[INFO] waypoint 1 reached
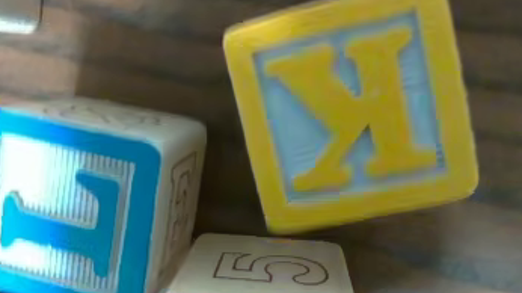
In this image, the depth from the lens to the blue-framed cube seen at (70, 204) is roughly 2.9in.
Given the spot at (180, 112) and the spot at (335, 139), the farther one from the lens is the spot at (180, 112).
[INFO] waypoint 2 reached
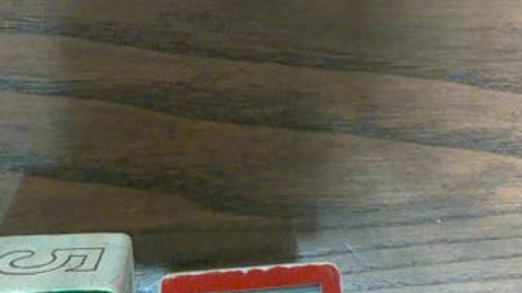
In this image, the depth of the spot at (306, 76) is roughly 4.3in.
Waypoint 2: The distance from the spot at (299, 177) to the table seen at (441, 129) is 1.4in.
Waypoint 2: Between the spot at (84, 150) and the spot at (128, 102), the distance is 0.5in.
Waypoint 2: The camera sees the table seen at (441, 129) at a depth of 4.6in.
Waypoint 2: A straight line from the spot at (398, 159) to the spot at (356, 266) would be 1.1in long.
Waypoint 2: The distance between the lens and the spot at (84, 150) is 4.1in.
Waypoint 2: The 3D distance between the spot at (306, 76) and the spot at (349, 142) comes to 0.7in.
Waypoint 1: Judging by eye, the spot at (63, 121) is 3.0in from the camera.
